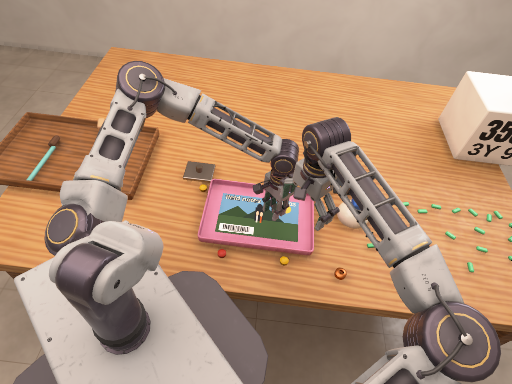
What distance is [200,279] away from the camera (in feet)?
2.637

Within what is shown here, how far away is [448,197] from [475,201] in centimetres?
10.4

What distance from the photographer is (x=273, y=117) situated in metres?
1.578

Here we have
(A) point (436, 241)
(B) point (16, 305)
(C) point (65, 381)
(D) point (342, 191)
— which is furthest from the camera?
(B) point (16, 305)

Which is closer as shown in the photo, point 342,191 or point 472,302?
point 342,191

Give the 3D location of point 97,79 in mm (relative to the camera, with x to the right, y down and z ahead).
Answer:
(-766, -544, 1666)

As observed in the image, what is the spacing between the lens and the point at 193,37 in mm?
2924

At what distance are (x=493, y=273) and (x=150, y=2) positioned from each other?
2.889 m

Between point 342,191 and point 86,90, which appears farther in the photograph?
point 86,90

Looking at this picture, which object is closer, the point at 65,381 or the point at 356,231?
the point at 65,381

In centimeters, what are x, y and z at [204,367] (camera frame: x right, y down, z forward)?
(-6.8, 23.3, 45.7)

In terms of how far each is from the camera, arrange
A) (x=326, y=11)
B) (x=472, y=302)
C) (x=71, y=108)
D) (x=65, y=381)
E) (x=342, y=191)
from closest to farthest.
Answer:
(x=65, y=381) < (x=342, y=191) < (x=472, y=302) < (x=71, y=108) < (x=326, y=11)

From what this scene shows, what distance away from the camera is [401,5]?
2.586 m

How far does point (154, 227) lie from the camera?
1.154m

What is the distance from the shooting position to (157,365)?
45.4 cm

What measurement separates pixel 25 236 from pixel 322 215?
0.943 metres

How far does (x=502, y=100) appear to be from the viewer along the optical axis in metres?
1.334

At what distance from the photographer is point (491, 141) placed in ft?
4.565

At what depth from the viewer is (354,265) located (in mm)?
1118

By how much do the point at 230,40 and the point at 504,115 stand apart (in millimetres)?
2220

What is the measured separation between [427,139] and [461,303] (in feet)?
4.046

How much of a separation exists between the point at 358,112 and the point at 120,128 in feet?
4.024

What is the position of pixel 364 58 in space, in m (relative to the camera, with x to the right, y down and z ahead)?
(0.921, -1.133, 2.925)
